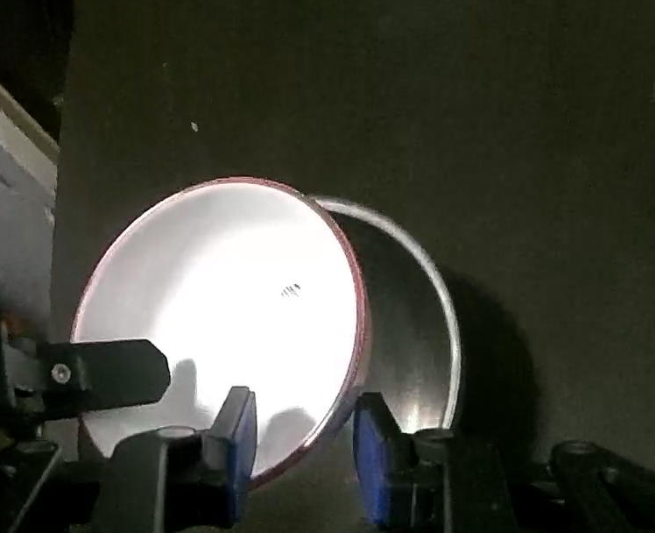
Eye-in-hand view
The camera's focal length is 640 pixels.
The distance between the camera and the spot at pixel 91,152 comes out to 38.0 centimetres.
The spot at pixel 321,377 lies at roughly 16.3 centimetres from the camera.
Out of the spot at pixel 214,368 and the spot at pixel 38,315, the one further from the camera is the spot at pixel 38,315.
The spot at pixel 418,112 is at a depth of 29.2 centimetres.
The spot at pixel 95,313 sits 17.8 centimetres from the camera.
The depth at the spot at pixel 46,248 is 124.5 centimetres.
